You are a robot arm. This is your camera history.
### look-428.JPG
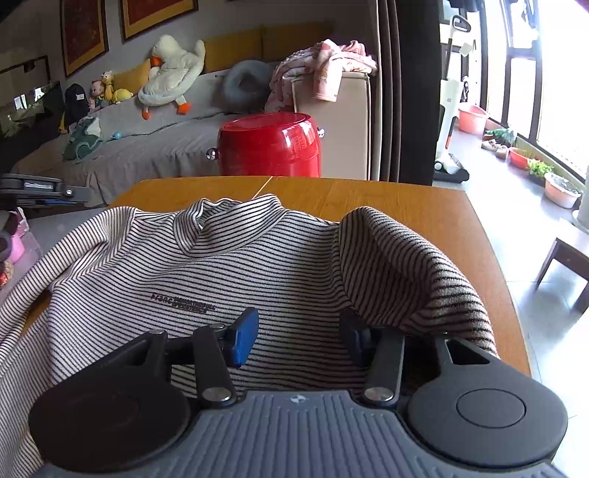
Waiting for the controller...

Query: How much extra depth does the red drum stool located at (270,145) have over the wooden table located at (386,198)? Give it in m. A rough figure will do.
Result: 0.25 metres
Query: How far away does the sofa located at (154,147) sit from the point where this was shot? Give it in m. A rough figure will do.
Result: 1.02 metres
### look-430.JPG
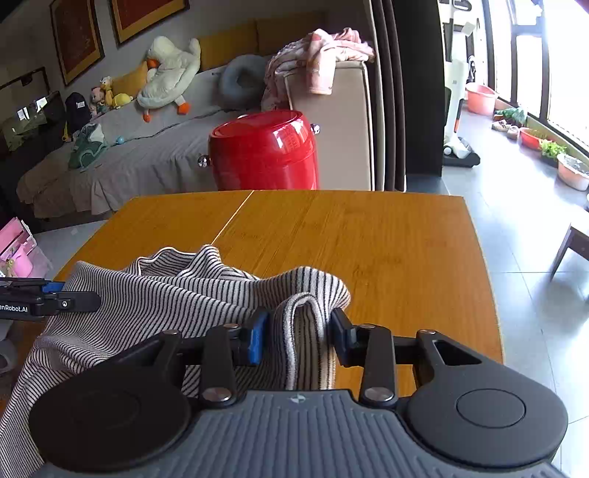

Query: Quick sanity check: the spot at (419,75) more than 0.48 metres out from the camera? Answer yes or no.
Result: Yes
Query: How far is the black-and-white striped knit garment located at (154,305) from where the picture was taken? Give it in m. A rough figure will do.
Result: 0.17 metres
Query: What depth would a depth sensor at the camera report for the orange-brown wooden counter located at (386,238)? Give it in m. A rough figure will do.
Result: 0.24 metres
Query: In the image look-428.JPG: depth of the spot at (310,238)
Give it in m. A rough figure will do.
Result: 0.18 metres
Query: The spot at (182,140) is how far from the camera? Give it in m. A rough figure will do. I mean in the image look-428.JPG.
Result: 1.01 metres
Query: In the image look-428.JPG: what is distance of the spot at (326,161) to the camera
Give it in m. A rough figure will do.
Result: 0.84 metres
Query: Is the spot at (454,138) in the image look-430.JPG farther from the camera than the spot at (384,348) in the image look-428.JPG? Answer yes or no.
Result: Yes
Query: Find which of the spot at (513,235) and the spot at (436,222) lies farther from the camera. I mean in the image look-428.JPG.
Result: The spot at (513,235)
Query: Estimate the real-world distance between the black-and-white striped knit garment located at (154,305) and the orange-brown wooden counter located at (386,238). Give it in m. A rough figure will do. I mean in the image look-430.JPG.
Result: 0.20 metres
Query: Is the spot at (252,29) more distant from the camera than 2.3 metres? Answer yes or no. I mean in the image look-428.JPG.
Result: No
